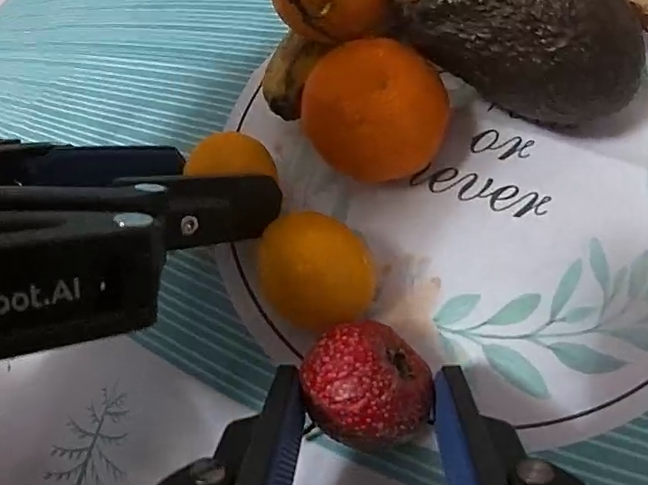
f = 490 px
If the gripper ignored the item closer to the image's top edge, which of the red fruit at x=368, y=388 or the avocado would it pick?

The red fruit.

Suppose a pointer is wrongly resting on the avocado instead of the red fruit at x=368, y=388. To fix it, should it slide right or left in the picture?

Left.

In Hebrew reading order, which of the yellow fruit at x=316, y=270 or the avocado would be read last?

The yellow fruit.

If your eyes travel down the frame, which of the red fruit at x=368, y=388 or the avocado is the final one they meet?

The red fruit.

